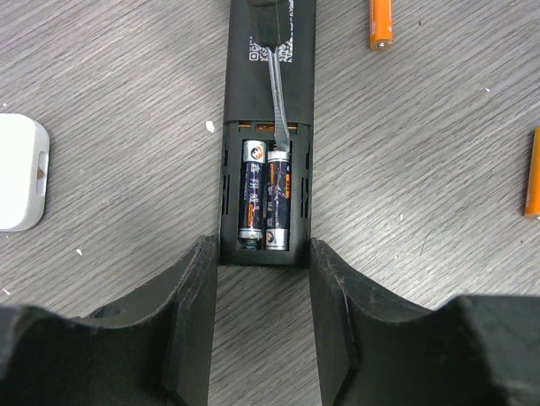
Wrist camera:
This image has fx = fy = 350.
Of the point at (x=62, y=363) and the point at (x=111, y=177), nearest the camera position is the point at (x=62, y=363).
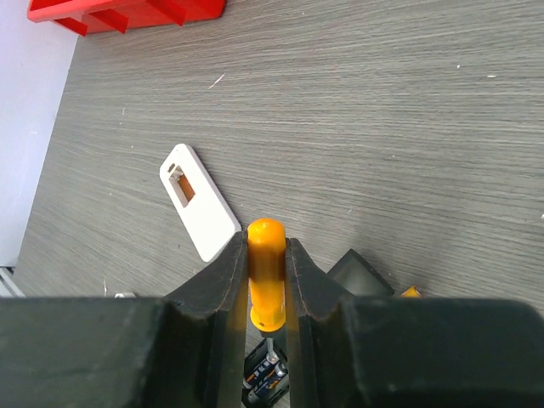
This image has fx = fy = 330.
Of the point at (x=349, y=213) and the point at (x=69, y=53), nearest the camera position is the point at (x=349, y=213).
